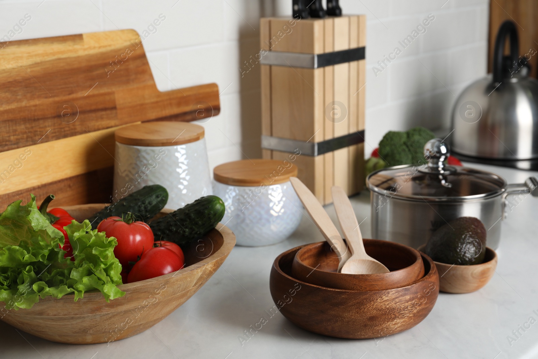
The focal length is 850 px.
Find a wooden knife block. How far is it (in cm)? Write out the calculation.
Pixel: (315, 99)
Endpoints: (305, 20), (330, 202)
Apparent span = √((330 − 305)² + (202 − 20)²) = 184 px
True span ≈ 25.6 cm
Depth = focal length × true span ÷ apparent span = 850 × 25.6 ÷ 184 = 118.3 cm
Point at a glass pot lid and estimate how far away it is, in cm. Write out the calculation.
Pixel: (435, 179)
Endpoints: (367, 178), (505, 181)
Apparent span = √((505 − 367)² + (181 − 178)²) = 138 px
True span ≈ 16.3 cm
Depth = focal length × true span ÷ apparent span = 850 × 16.3 ÷ 138 = 100.4 cm
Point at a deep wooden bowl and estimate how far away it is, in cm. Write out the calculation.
Pixel: (352, 304)
Endpoints: (273, 297), (432, 307)
Apparent span = √((432 − 273)² + (307 − 297)²) = 159 px
True span ≈ 15.2 cm
Depth = focal length × true span ÷ apparent span = 850 × 15.2 ÷ 159 = 81.3 cm
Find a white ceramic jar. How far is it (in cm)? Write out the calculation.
Pixel: (163, 161)
Endpoints: (115, 152), (209, 170)
Apparent span = √((209 − 115)² + (170 − 152)²) = 96 px
True span ≈ 11.3 cm
Depth = focal length × true span ÷ apparent span = 850 × 11.3 ÷ 96 = 100.1 cm
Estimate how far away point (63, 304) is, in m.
0.754
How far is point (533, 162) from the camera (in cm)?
138.4
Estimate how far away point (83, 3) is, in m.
1.001
